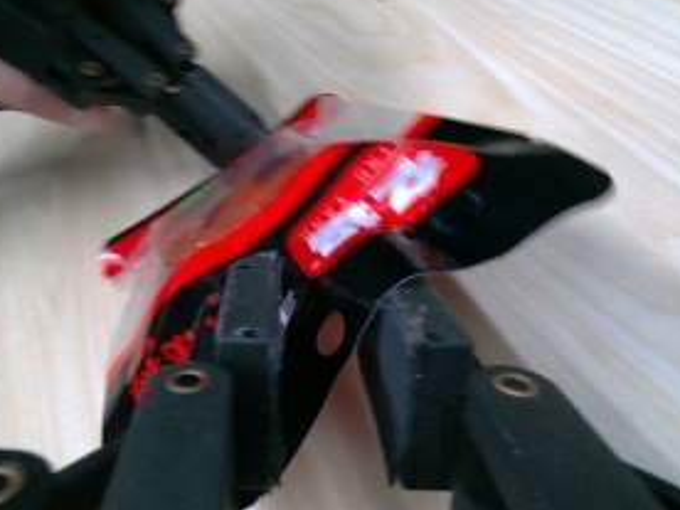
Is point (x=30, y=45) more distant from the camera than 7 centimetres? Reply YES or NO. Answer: YES.
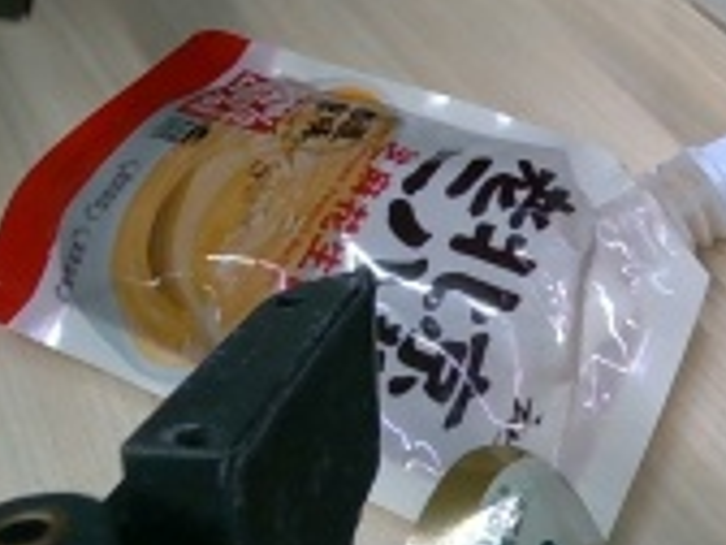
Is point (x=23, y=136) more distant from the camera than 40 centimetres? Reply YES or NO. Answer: NO.
